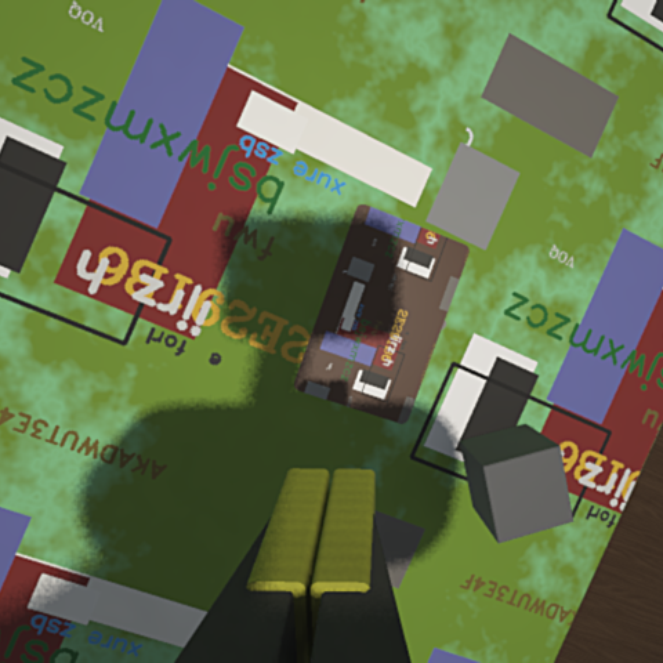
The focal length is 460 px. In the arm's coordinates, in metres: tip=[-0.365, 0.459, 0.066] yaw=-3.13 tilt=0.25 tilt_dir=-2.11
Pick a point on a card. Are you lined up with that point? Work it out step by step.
Card: pixel (381, 315)
Spot straight below the gripper: (327, 391)
Offset right in the image: about 0.024 m
Offset up in the image: about 0.034 m
Image right, in the arm's axes = (cos(yaw), sin(yaw)) = (cos(-3.13), sin(-3.13)) = (-1.000, -0.012)
Image up, in the arm's axes = (-sin(yaw), cos(yaw)) = (0.012, -1.000)
Move = offset right * image right + offset up * image up = 0.024 * (-1.000, -0.012) + 0.034 * (0.012, -1.000) = (-0.024, -0.034) m
Target = tip + move = (-0.365, 0.459) + (-0.024, -0.034) = (-0.389, 0.425) m
Distance to move = sqrt((-0.024)^2 + (-0.034)^2) = 0.042 m
Lined up (within 0.02 m)? 0.042 >= 0.02, so no
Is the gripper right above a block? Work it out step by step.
Block: pixel (517, 482)
Spot straight below the gripper: (327, 391)
Offset right in the image: about 0.075 m
Offset up in the image: about -0.032 m
Image right, in the arm's axes = (cos(yaw), sin(yaw)) = (cos(-3.13), sin(-3.13)) = (-1.000, -0.012)
Image up, in the arm's axes = (-sin(yaw), cos(yaw)) = (0.012, -1.000)
Move = offset right * image right + offset up * image up = 0.075 * (-1.000, -0.012) + (-0.032) * (0.012, -1.000) = (-0.075, 0.031) m
Target = tip + move = (-0.365, 0.459) + (-0.075, 0.031) = (-0.440, 0.490) m
Distance to move = sqrt((-0.075)^2 + 0.031^2) = 0.081 m
Lined up (within 0.02 m)? 0.081 >= 0.02, so no
